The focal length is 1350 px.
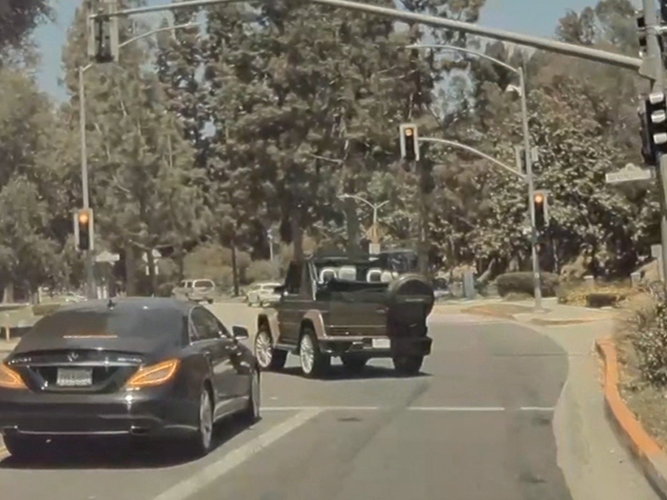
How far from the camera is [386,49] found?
249ft

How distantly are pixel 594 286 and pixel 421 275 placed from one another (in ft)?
124

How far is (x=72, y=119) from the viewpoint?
67.4 metres

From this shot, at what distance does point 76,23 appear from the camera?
72671mm

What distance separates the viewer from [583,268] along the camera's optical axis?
78.8m

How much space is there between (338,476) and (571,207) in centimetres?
5760

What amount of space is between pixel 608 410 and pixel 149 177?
5346 cm

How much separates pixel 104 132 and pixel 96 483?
54.5 meters

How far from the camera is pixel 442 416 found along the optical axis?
636 inches

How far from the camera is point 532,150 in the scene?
172 feet

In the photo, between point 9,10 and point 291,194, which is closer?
point 9,10

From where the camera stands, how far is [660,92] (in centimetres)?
1987

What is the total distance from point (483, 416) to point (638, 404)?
2.37 meters

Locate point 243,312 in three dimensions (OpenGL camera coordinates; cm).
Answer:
(-414, -287, -6216)

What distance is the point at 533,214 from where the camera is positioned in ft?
144

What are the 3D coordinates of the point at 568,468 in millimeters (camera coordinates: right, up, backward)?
(2076, -1924, -11924)

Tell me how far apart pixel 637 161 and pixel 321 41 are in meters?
21.0

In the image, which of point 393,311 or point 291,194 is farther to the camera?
point 291,194

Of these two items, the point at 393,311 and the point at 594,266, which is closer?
the point at 393,311

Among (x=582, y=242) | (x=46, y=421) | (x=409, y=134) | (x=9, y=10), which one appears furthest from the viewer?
(x=582, y=242)

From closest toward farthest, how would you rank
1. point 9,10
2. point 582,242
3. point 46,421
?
point 46,421, point 9,10, point 582,242

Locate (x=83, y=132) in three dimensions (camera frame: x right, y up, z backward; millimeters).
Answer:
(-7848, 3690, -42402)

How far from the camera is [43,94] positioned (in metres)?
52.0
